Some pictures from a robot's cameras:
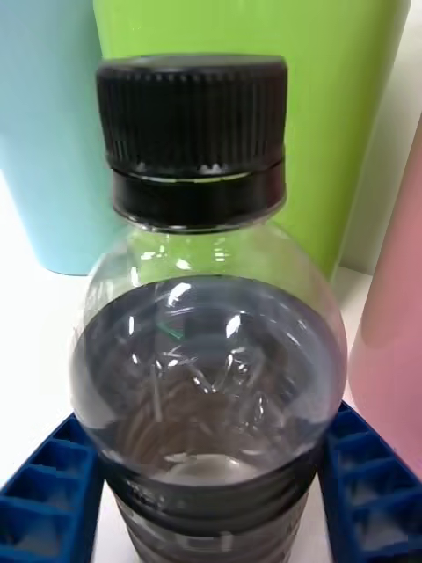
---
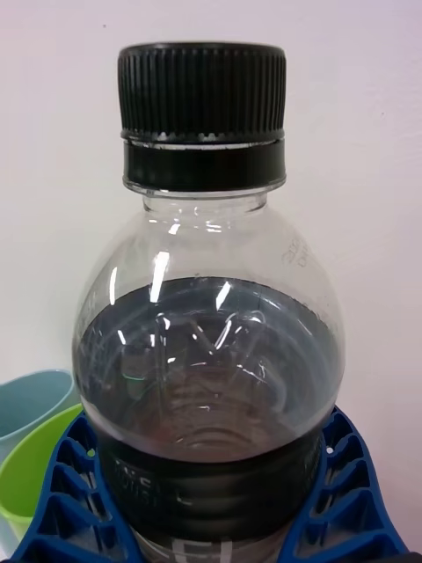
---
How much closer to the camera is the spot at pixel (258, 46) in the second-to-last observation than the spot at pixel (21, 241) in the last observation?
353 mm
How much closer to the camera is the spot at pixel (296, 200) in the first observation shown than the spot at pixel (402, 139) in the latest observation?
75 mm
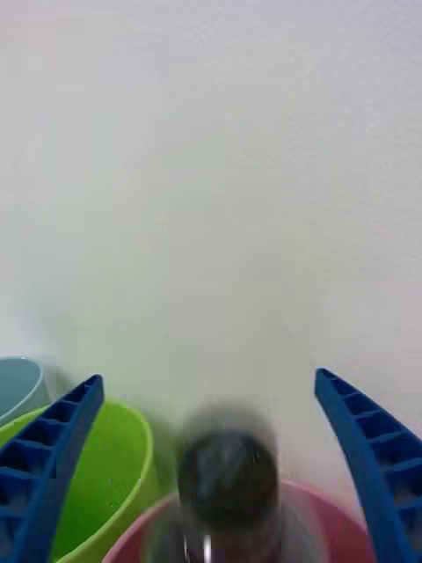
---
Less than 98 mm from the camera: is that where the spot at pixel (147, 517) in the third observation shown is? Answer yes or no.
No
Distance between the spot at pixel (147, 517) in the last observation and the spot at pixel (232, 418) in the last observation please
95 mm
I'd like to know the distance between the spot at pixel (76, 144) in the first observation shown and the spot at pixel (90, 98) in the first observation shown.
34 mm
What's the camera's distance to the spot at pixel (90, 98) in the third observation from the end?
236 mm
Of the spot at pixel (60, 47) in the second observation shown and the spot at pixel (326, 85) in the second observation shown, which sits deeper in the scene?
The spot at pixel (60, 47) in the second observation shown
